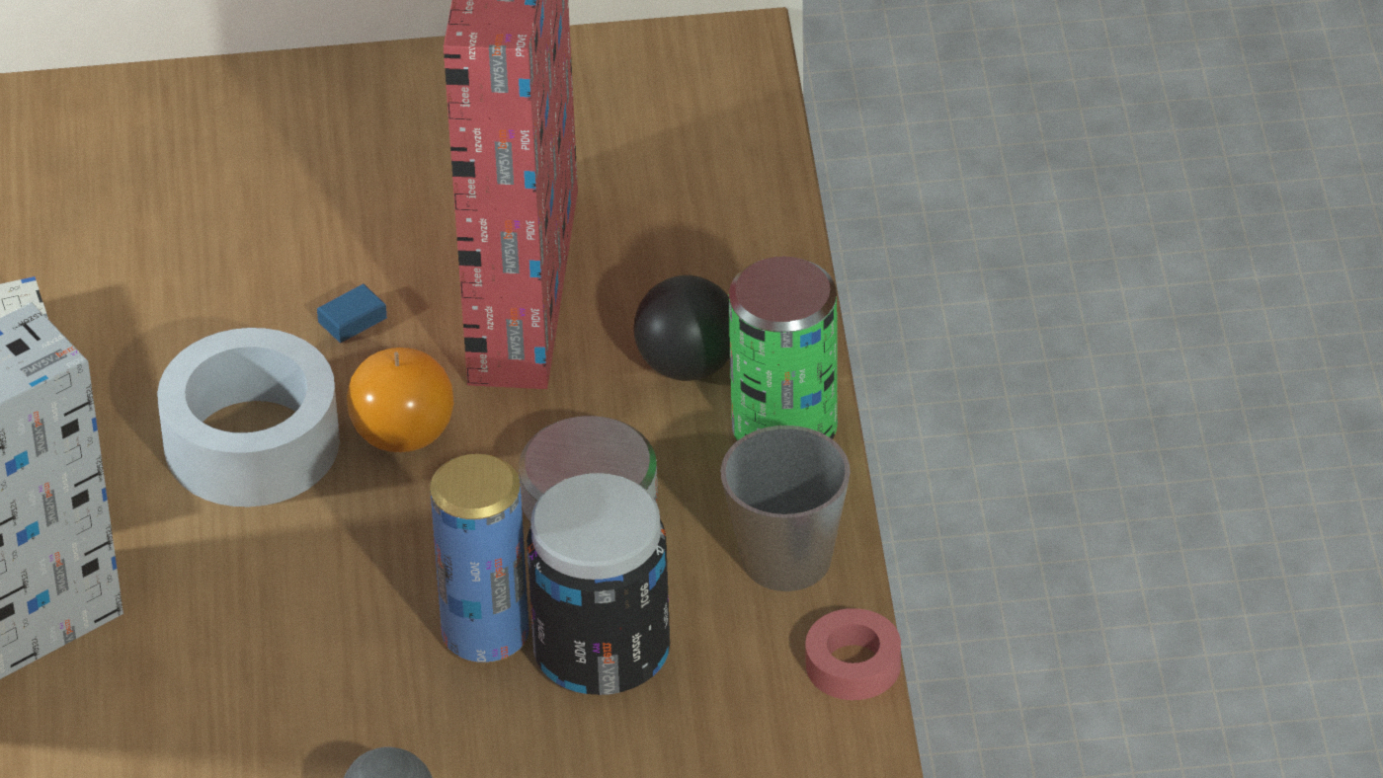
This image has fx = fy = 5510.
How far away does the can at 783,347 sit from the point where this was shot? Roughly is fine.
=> 3.4 m
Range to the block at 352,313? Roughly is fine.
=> 3.5 m
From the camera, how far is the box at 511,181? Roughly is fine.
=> 3.4 m
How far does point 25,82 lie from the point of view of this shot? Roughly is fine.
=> 3.7 m
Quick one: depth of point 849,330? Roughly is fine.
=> 4.5 m
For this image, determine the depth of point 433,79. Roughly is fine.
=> 3.7 m
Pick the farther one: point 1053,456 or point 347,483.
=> point 1053,456
